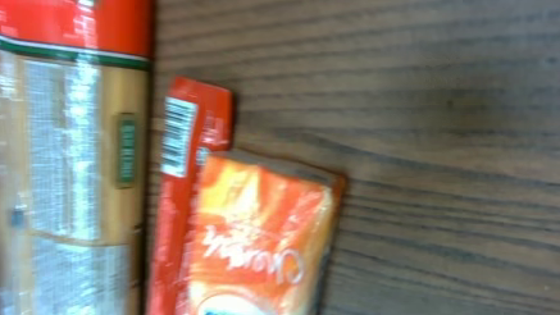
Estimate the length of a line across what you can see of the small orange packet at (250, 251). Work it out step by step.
Physical size ~ 5.3 cm
Edges: (191, 238), (322, 268)
Size in the image = sqrt((322 - 191)**2 + (268 - 238)**2) = 134 px
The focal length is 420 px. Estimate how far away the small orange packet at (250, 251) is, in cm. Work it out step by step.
Depth = focal length * physical size / size in the image = 420 * 5.3 / 134 = 16.6 cm
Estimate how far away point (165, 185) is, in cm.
18.5
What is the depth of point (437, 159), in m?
0.152
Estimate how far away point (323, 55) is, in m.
0.160
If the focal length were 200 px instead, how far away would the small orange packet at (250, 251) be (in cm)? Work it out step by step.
Depth = focal length * physical size / size in the image = 200 * 5.3 / 134 = 7.9 cm
